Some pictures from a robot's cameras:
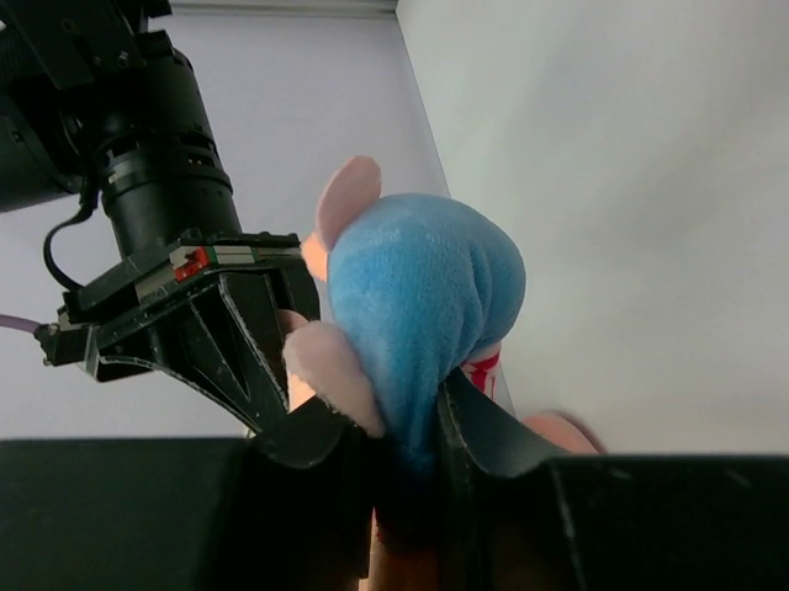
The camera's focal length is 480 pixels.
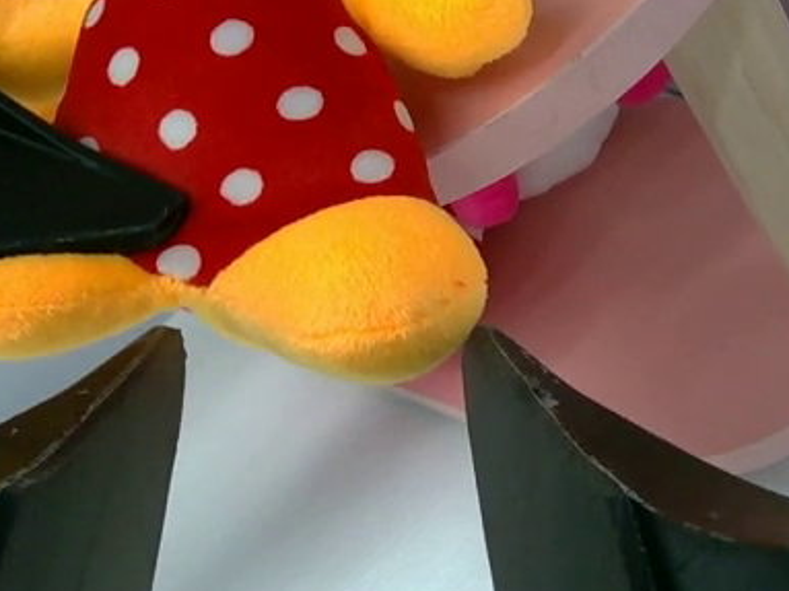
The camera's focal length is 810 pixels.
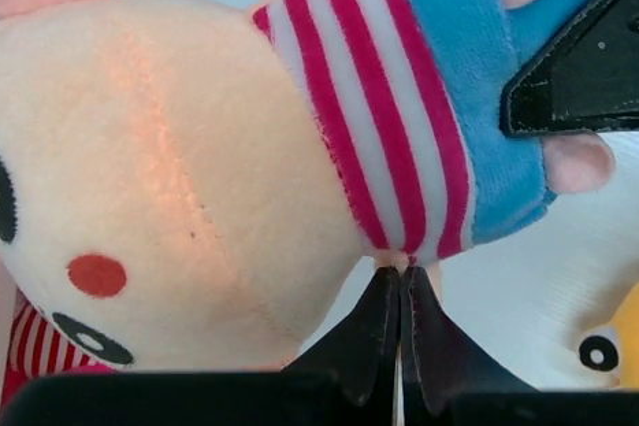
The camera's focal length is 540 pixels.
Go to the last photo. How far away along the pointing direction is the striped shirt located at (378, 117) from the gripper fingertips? 1.5 cm
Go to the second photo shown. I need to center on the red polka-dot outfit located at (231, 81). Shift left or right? Left
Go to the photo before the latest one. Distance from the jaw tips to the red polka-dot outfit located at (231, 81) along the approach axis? 4.2 cm
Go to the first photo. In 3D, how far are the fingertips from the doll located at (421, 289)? 5.2 cm
